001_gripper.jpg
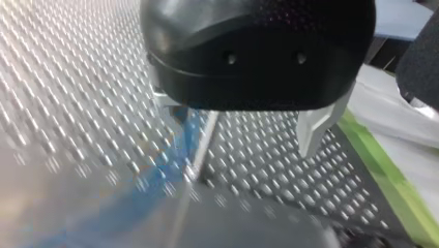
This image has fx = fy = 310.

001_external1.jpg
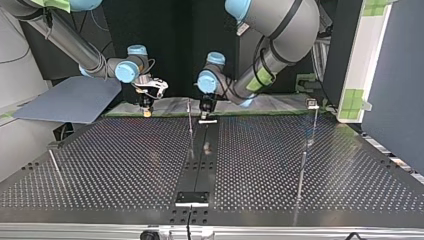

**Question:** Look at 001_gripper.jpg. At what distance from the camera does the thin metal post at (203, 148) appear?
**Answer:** 24.2 cm

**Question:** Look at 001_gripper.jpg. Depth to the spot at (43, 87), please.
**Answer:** 28.5 cm

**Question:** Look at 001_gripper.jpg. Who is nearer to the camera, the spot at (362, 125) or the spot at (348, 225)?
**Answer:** The spot at (348, 225)

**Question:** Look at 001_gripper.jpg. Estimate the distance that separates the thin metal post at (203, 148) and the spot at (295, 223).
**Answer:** 9.3 cm

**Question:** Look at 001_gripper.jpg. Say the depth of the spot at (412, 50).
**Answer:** 80.1 cm

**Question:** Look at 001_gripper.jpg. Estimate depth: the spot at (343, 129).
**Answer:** 42.3 cm

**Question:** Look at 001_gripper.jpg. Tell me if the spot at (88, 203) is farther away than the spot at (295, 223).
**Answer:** No

